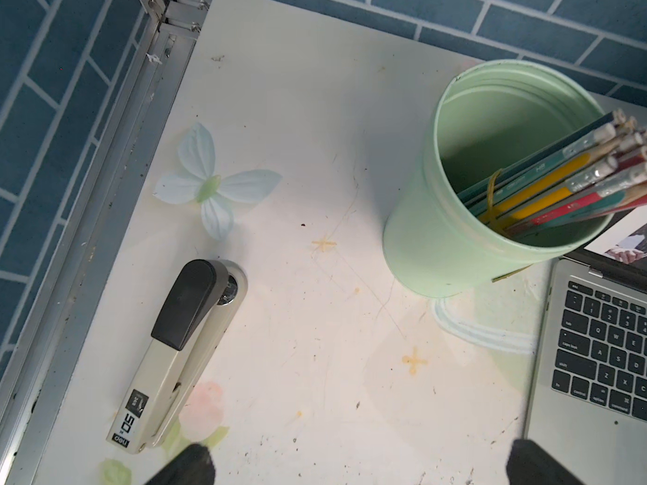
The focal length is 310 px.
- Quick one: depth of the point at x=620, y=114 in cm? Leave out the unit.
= 13.3
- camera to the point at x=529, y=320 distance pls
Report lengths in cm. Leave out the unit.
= 28.2
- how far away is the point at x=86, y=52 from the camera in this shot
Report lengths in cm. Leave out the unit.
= 36.7
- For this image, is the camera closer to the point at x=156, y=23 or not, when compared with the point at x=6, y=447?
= no
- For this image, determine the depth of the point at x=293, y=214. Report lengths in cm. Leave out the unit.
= 32.0
